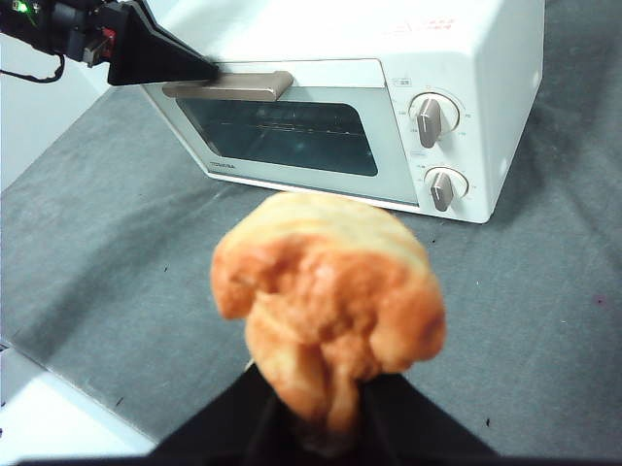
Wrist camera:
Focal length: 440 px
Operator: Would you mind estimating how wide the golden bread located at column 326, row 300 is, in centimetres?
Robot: 4.3 cm.
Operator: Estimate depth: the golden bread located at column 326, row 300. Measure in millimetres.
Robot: 79 mm.
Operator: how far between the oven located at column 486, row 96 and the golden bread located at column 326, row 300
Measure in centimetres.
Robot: 27.5 cm.
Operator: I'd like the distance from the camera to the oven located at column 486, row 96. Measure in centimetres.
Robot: 30.5 cm.
